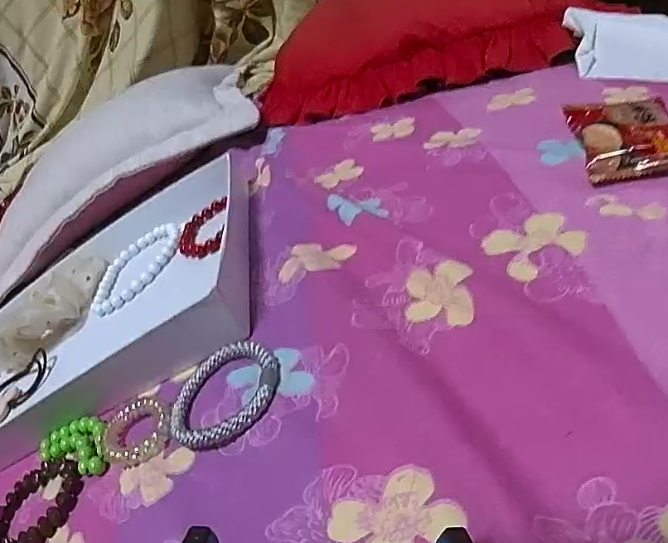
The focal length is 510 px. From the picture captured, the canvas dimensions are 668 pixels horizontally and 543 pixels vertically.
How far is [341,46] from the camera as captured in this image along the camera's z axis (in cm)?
47.1

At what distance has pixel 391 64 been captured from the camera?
0.438 metres

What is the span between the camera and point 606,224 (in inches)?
8.07

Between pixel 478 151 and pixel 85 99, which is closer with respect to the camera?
pixel 478 151

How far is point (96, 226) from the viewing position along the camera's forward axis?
0.563 metres

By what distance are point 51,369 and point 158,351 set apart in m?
0.154

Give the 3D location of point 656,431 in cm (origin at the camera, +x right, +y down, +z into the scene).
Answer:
(9.7, 4.1, 12.6)

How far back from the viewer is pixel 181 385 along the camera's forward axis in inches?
9.74

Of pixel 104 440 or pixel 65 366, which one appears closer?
pixel 104 440

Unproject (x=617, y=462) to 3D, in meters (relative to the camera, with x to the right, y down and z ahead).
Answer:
(0.083, 0.050, 0.124)

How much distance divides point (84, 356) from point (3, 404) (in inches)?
3.49

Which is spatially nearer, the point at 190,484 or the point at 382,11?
the point at 190,484

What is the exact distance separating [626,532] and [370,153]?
0.298 meters

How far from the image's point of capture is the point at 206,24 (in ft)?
3.087

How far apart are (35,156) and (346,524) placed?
3.386 feet

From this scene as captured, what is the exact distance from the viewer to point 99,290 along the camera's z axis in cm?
37.7

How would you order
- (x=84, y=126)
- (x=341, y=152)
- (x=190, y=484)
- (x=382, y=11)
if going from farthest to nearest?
1. (x=84, y=126)
2. (x=382, y=11)
3. (x=341, y=152)
4. (x=190, y=484)

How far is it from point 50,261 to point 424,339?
524 mm

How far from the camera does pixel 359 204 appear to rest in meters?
0.293

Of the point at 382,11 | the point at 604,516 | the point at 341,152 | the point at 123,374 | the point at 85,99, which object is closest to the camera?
the point at 604,516

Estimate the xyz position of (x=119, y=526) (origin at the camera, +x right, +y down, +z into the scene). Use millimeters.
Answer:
(-95, 106, 188)

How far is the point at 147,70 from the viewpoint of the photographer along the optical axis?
33.87 inches

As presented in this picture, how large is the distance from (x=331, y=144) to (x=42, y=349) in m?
0.273
